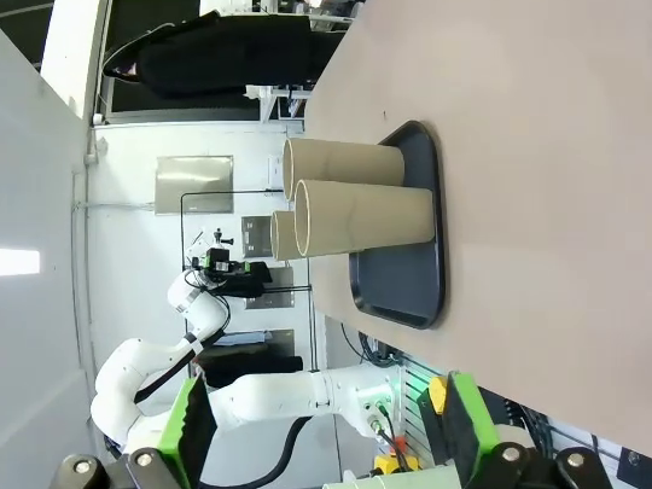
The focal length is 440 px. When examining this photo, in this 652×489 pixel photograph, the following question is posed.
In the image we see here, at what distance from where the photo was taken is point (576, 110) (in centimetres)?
28.2

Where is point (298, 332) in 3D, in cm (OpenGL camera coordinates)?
(-27.1, -88.1, -428.8)

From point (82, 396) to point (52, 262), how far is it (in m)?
1.368

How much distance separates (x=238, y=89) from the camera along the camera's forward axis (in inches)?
105.35

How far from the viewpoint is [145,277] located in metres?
4.021

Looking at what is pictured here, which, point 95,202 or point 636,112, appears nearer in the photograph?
point 636,112

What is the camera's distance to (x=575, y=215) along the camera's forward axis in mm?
293

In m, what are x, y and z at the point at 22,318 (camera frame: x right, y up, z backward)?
(-2.089, -0.485, -2.457)

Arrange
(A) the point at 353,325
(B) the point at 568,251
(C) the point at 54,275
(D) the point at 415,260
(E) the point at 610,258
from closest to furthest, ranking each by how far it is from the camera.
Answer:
(E) the point at 610,258
(B) the point at 568,251
(D) the point at 415,260
(A) the point at 353,325
(C) the point at 54,275

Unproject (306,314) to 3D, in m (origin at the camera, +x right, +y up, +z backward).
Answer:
(-0.199, -0.702, -4.325)

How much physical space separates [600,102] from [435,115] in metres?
0.256

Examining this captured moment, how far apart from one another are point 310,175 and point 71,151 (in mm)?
3839

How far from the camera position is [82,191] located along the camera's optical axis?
375.9cm

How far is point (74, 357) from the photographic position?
341.7 centimetres

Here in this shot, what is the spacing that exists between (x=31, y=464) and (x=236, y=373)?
2.063 metres

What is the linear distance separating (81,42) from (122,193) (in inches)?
64.27

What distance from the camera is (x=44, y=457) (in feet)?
7.989

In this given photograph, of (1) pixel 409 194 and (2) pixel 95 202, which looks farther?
(2) pixel 95 202

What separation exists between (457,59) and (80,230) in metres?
4.108

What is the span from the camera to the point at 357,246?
49.0 centimetres

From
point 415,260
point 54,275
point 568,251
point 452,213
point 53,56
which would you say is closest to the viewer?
point 568,251

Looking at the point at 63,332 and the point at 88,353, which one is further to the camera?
the point at 88,353

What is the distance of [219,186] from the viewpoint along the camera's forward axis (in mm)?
4293
